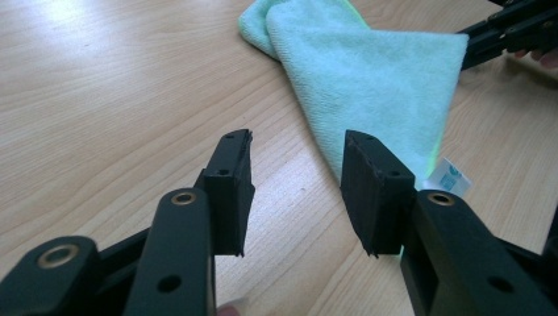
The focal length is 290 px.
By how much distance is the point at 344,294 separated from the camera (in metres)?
0.151

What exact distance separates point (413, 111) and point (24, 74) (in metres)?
0.299

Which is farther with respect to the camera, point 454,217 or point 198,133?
point 198,133

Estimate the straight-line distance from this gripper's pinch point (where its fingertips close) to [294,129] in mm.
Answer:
108

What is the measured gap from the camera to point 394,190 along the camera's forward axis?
0.077m

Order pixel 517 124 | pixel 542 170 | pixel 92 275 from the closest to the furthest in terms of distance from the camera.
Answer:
1. pixel 92 275
2. pixel 542 170
3. pixel 517 124

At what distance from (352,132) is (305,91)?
0.118 m

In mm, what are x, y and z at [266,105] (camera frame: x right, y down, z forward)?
(-10, -41, 225)

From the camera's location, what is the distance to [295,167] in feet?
0.637

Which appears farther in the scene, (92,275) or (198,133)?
(198,133)

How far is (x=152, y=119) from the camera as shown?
0.666 ft

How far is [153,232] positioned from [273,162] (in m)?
0.134

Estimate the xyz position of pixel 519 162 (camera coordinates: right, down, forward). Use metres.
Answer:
(0.190, 0.003, 0.224)

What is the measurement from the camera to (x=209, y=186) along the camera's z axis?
3.11 inches

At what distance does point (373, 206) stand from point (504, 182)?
190 millimetres

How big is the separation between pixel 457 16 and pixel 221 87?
32.9cm

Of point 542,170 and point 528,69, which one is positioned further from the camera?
point 528,69

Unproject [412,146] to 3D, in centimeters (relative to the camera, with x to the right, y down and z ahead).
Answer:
(9.9, -0.8, 21.1)

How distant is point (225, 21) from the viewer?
0.287 metres

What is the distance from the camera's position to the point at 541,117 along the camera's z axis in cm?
26.2

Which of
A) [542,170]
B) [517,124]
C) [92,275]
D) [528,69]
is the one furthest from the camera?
[528,69]

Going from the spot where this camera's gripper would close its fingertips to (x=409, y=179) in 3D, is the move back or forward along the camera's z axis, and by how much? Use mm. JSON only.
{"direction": "back", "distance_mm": 31}

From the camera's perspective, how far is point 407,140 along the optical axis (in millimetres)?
214

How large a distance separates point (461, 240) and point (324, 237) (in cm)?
11.3

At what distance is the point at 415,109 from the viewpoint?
0.743 ft

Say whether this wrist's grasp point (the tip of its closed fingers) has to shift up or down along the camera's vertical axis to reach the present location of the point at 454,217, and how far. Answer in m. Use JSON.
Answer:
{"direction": "down", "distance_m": 0.019}

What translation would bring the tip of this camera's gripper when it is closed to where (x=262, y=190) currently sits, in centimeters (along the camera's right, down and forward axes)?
(-1.5, 2.5, 7.3)
